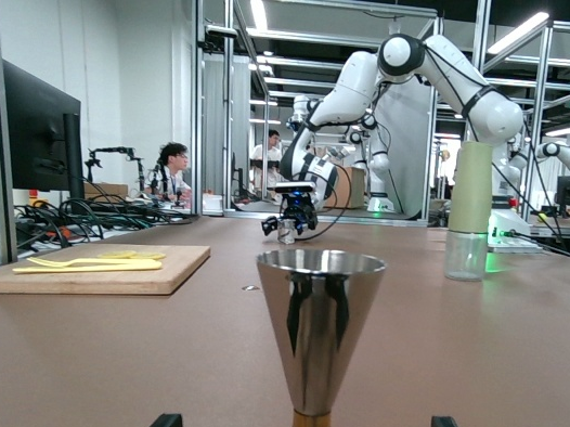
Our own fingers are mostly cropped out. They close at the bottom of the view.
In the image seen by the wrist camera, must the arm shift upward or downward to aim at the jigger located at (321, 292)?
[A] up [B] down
[A] up
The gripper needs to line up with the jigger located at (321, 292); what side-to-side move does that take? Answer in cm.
Right: 0.6cm.
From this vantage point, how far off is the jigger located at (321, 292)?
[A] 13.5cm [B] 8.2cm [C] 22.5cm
[A] 13.5cm
